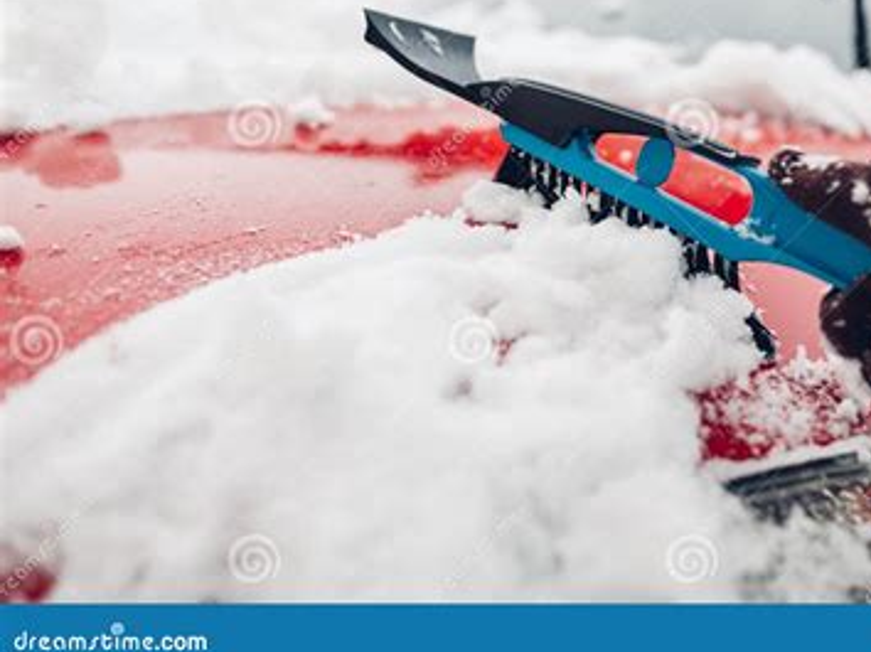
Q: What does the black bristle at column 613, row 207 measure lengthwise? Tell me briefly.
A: close to 21.3 cm
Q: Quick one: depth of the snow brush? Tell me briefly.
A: Around 118.9 cm.
